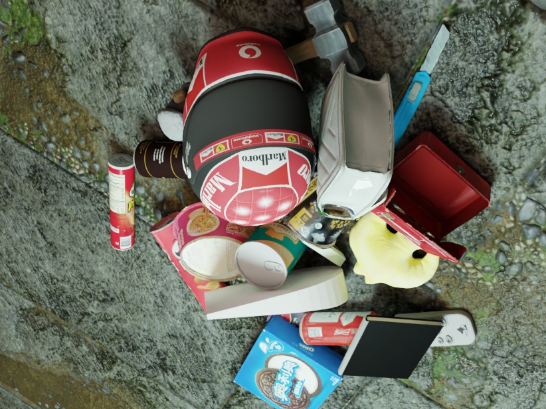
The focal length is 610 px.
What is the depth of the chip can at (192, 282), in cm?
128.1
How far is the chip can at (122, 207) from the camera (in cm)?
127.5
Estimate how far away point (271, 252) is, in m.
1.06
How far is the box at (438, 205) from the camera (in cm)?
96.6
